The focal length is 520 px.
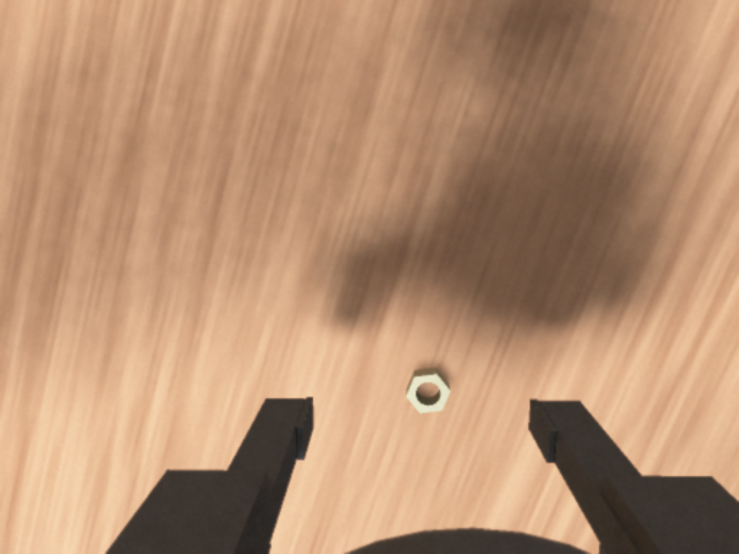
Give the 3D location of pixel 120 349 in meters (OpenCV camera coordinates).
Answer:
(-0.111, 0.032, 0.230)

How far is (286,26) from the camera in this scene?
0.201m

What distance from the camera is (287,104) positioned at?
0.206 meters

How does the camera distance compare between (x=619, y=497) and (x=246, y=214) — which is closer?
(x=619, y=497)

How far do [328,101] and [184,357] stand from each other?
0.126 meters

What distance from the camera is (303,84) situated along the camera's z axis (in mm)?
204

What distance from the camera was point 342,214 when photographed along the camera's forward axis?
21.2cm

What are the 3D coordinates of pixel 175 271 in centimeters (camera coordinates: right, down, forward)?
(-8.3, -0.2, 22.2)

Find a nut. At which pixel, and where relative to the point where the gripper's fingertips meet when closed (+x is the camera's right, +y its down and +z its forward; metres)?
[430, 401], offset (0.010, 0.010, 0.055)

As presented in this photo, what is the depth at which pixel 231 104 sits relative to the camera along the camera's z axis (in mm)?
208

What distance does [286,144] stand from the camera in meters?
0.209

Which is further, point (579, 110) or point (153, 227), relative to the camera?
point (153, 227)

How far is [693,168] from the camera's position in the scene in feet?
0.653

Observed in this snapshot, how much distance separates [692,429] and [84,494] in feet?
0.902

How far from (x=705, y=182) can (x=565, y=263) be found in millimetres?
60

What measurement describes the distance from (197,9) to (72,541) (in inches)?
9.82

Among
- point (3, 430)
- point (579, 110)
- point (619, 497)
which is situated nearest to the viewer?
point (619, 497)

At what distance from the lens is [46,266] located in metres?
0.226
